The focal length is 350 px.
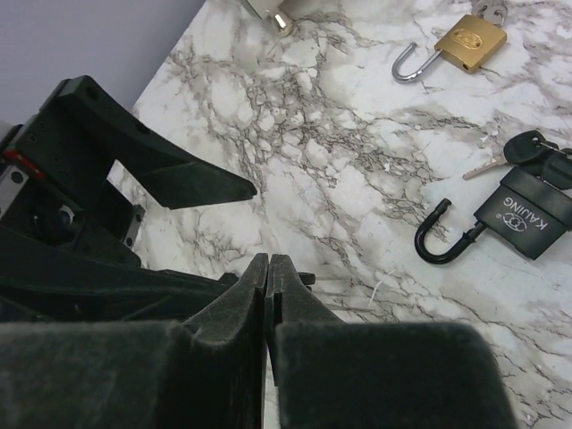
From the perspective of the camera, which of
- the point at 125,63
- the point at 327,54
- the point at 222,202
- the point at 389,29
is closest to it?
the point at 222,202

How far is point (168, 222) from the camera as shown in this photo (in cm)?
49.0

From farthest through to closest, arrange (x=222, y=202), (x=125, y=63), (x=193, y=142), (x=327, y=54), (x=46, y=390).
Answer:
1. (x=125, y=63)
2. (x=193, y=142)
3. (x=327, y=54)
4. (x=222, y=202)
5. (x=46, y=390)

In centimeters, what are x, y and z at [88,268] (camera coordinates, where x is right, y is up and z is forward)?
(-9.0, -2.4, 15.8)

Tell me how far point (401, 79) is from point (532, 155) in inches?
5.79

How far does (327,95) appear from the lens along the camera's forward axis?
1.325ft

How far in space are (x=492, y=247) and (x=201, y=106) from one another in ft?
1.380

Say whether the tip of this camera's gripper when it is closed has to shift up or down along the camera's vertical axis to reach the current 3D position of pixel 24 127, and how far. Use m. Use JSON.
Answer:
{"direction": "up", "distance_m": 0.062}

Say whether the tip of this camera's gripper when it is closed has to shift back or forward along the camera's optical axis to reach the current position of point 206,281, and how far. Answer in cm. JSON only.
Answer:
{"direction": "forward", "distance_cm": 3.4}

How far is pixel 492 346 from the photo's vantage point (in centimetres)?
26.3

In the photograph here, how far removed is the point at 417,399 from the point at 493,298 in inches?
11.29

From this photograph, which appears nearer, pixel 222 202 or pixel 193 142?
pixel 222 202

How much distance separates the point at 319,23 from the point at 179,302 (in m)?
0.400

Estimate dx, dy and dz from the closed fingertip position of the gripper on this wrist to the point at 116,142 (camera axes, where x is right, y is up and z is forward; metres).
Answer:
(-0.094, 0.062, 0.057)

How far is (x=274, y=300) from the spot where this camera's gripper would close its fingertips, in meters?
0.058

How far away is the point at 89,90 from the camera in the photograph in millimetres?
193

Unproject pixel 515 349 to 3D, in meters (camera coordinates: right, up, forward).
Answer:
(0.167, -0.098, 0.255)

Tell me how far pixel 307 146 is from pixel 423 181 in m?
0.138

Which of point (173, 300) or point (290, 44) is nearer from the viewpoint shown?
point (173, 300)

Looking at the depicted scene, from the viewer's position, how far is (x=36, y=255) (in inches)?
5.73

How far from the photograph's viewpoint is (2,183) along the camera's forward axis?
16.1cm

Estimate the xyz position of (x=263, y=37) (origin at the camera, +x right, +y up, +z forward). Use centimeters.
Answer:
(-3.4, 24.8, 48.7)

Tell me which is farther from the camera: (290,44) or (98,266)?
(290,44)

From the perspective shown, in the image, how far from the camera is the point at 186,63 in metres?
0.570

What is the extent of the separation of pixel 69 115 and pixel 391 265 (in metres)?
0.268

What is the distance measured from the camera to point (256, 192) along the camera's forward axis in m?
0.237

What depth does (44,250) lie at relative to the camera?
0.487 feet
